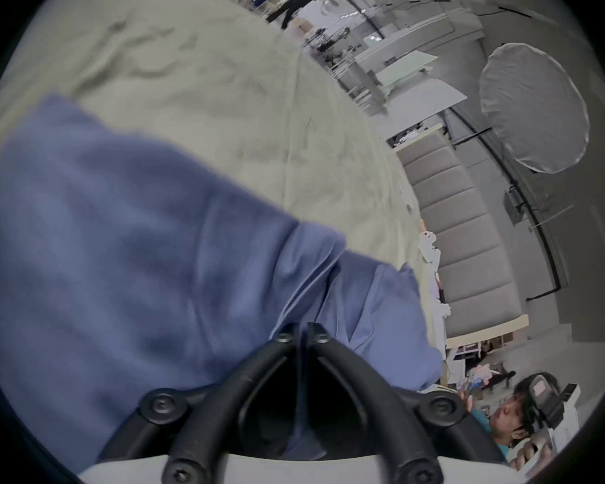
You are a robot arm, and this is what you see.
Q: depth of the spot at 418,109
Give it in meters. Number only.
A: 2.124
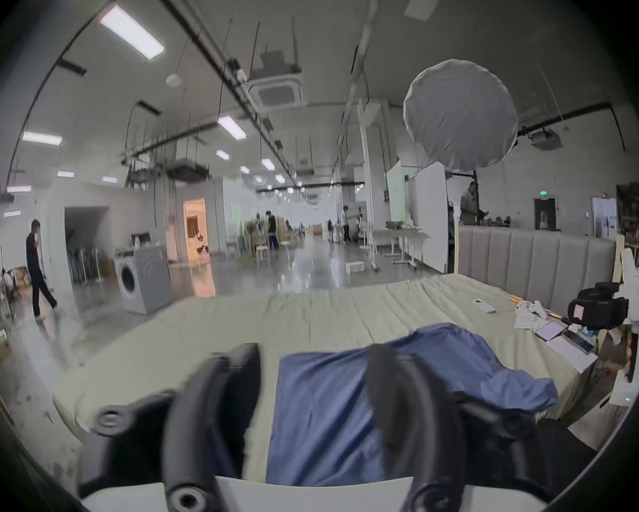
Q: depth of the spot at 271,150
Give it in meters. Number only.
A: 6.340
